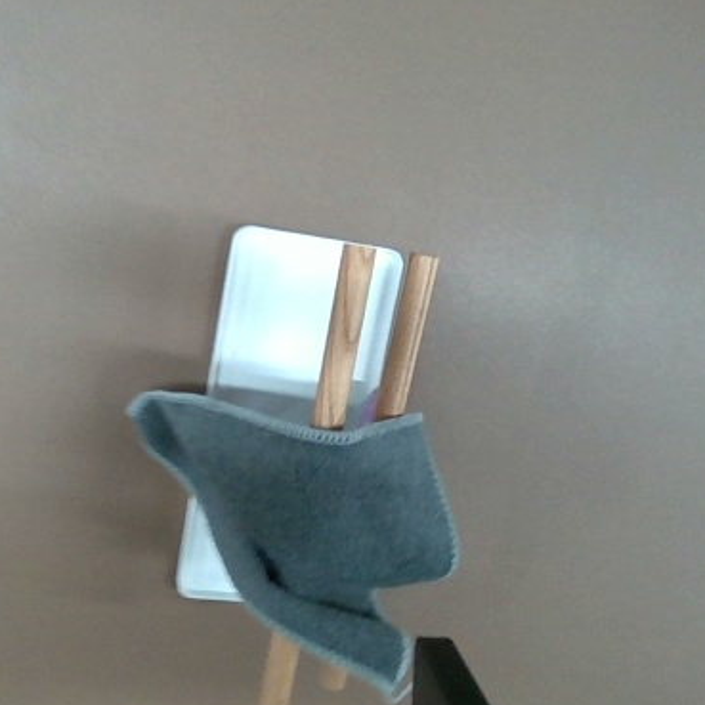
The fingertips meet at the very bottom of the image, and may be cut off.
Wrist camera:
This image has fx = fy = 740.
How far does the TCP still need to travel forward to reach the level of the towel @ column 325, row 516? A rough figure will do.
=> 19 cm
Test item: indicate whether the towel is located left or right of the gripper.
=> right
